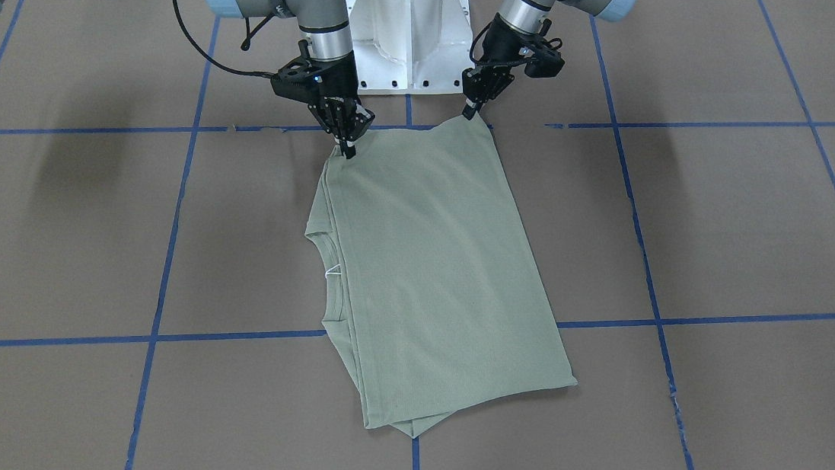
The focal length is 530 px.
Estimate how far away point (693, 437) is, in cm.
78.4
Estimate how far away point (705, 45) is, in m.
1.131
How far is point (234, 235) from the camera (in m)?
0.887
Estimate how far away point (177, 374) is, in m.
0.789
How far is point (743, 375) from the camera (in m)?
0.825
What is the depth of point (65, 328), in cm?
81.1
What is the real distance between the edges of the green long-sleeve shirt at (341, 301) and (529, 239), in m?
0.331
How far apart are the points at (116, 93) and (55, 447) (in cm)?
64.6
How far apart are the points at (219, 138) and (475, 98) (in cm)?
47.6
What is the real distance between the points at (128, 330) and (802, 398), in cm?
105.0
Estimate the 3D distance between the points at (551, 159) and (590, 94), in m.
0.192
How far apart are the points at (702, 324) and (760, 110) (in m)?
0.504
